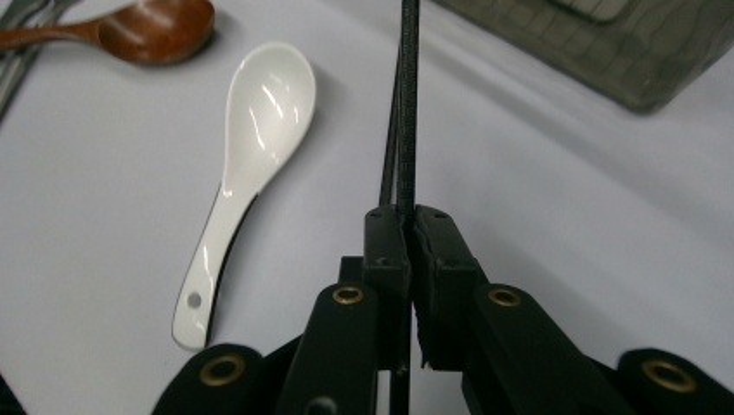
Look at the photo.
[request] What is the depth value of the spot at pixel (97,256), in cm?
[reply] Its depth is about 17.0 cm.
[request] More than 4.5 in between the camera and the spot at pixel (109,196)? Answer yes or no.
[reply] yes
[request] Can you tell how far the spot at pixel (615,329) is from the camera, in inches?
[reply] The spot at pixel (615,329) sits about 5.3 in away.
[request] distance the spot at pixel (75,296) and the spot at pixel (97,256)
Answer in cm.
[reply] Around 1.9 cm, point to point.
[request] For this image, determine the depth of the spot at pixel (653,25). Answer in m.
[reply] Around 0.129 m.
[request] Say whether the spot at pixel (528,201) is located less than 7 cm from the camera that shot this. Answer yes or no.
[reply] no
